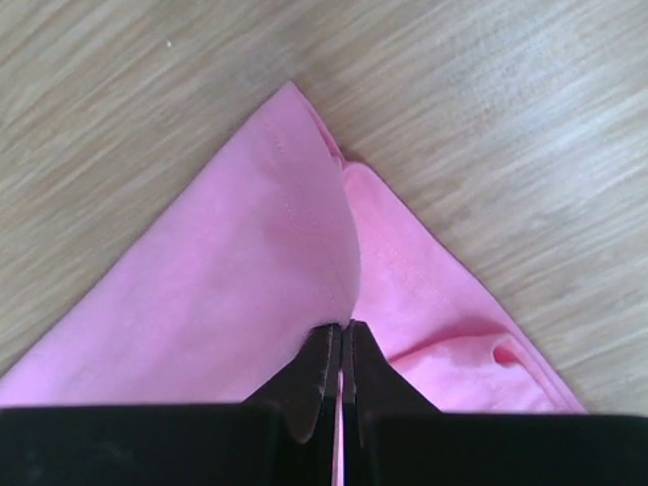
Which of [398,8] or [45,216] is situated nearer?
[398,8]

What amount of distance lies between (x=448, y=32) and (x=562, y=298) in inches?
4.51

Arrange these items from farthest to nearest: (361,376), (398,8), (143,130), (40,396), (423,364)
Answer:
(40,396) → (423,364) → (143,130) → (398,8) → (361,376)

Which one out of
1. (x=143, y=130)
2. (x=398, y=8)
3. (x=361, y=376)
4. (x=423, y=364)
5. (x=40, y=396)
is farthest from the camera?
(x=40, y=396)

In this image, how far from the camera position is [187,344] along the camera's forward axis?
9.13 inches

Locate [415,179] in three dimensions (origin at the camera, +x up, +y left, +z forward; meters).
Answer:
(0.024, -0.035, 0.195)

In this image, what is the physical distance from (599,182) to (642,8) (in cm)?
5.8

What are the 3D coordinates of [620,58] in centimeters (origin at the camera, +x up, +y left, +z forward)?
(6.2, -10.0, 17.1)

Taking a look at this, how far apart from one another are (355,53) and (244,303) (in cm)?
10.9

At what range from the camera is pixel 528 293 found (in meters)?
0.21

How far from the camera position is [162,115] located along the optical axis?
196mm

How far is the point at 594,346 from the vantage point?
0.22 metres

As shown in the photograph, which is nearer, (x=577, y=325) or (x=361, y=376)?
(x=361, y=376)

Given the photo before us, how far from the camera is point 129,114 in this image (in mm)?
197

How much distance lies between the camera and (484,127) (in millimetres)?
185

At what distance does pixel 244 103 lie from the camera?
0.19 metres

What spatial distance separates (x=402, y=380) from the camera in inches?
3.69

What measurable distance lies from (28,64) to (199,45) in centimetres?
6.3

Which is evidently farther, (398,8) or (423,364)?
(423,364)

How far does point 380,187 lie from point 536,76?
6.6 cm

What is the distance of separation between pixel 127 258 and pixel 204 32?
96 millimetres

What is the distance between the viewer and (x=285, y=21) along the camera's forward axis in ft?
0.58

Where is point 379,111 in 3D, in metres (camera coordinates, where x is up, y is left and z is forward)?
(0.047, -0.020, 0.187)
